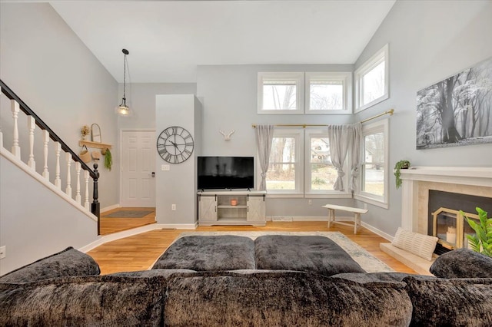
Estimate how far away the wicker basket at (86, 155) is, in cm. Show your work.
Edges: (82, 146), (91, 161)
True size ≈ 36.3 cm
Apparent size = √((91 - 82)² + (161 - 146)²) = 17 px
Focal length ≈ 200 px
Distance = focal length · true size / apparent size = 200 · 36.3 / 17 = 427.1 cm
